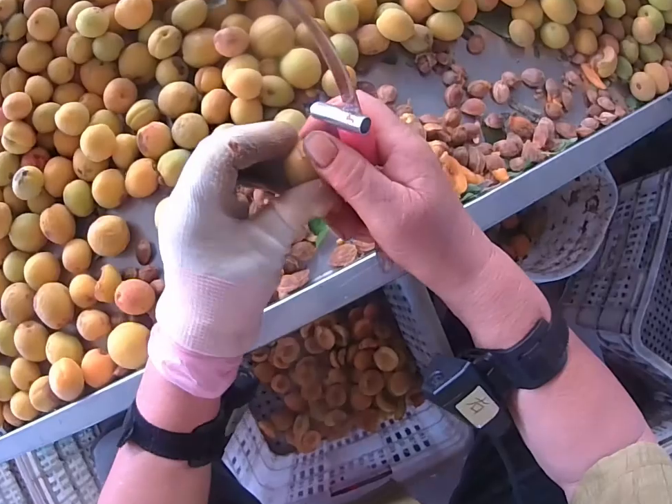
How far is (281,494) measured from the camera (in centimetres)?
58.1

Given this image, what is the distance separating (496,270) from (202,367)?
0.176m

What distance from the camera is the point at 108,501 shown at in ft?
0.727

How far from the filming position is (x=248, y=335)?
229 mm

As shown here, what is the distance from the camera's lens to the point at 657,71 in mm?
404

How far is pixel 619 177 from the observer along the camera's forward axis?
31.60 inches

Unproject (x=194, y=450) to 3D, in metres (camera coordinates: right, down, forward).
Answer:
(-0.088, 0.127, 0.239)

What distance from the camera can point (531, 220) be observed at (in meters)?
0.758

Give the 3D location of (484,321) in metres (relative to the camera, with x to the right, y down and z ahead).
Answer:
(0.090, 0.041, 0.243)

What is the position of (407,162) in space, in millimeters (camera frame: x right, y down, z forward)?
(37, -46, 215)

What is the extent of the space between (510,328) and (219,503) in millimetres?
279

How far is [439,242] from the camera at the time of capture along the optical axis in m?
0.220

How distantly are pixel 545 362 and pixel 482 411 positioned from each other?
5.1 centimetres

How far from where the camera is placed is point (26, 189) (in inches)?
13.16

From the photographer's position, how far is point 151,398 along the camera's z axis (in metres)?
0.229
